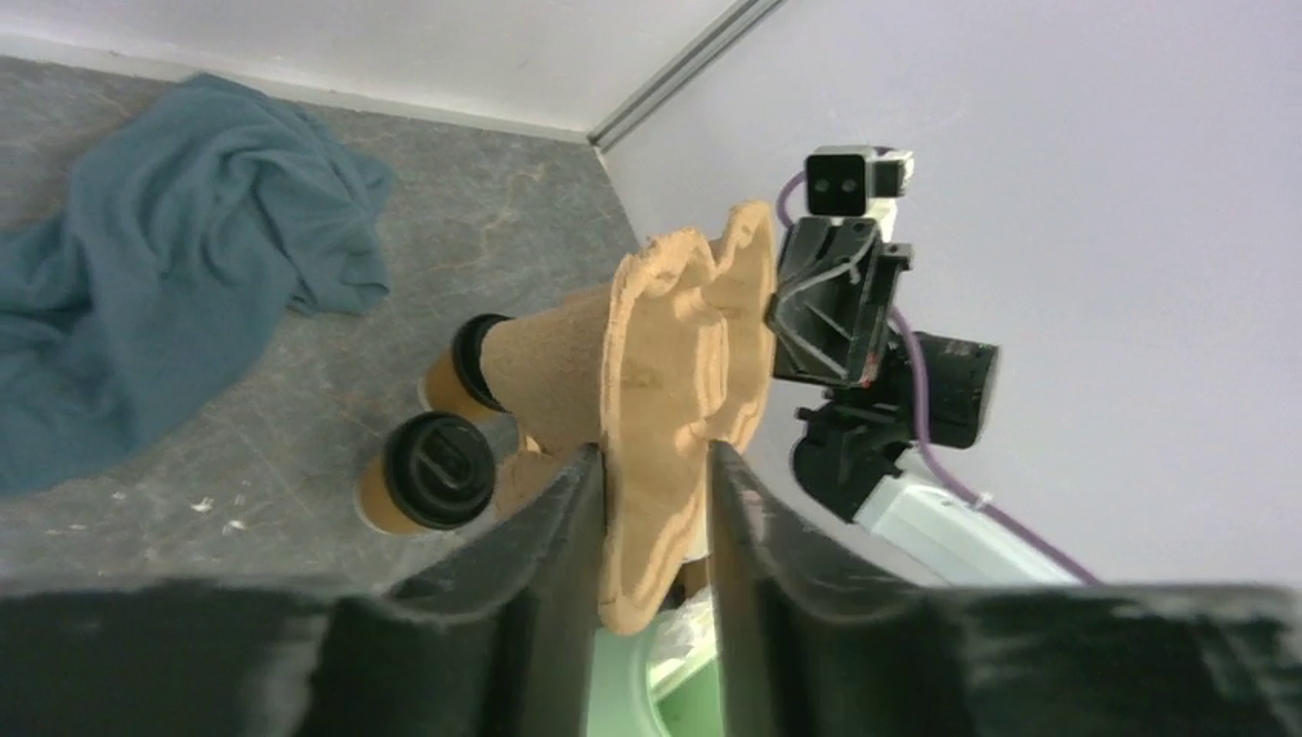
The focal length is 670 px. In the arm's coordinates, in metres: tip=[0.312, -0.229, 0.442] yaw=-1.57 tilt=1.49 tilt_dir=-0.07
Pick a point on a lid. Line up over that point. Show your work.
Lid: pixel (441, 469)
Going straight down, the gripper lands at: (180, 679)
Offset right in the picture ≈ 0.096 m
Offset up in the picture ≈ 0.136 m
Picture right, in the arm's axes = (cos(yaw), sin(yaw)) = (cos(-1.57), sin(-1.57)) = (0.001, -1.000)
Picture up, in the arm's axes = (-sin(yaw), cos(yaw)) = (1.000, 0.001)
Move = offset right × picture right + offset up × picture up = 0.096 × (0.001, -1.000) + 0.136 × (1.000, 0.001) = (0.136, -0.096) m
Target = tip + move = (0.312, -0.229) + (0.136, -0.096) = (0.448, -0.325) m
Distance to move = √(0.136² + (-0.096)²) = 0.166 m
Lined up before moving (within 0.02 m)? 0.166 ≥ 0.02, so no
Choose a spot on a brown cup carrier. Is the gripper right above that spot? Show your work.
Brown cup carrier: pixel (680, 360)
Going straight down, the gripper lands at: (180, 679)
Offset right in the picture ≈ 0.040 m
Offset up in the picture ≈ 0.057 m
Picture right, in the arm's axes = (cos(yaw), sin(yaw)) = (cos(-1.57), sin(-1.57)) = (0.001, -1.000)
Picture up, in the arm's axes = (-sin(yaw), cos(yaw)) = (1.000, 0.001)
Move = offset right × picture right + offset up × picture up = 0.040 × (0.001, -1.000) + 0.057 × (1.000, 0.001) = (0.057, -0.040) m
Target = tip + move = (0.312, -0.229) + (0.057, -0.040) = (0.369, -0.269) m
Distance to move = √(0.057² + (-0.040)²) = 0.070 m
Lined up (within 0.02 m)? 0.070 ≥ 0.02, so no
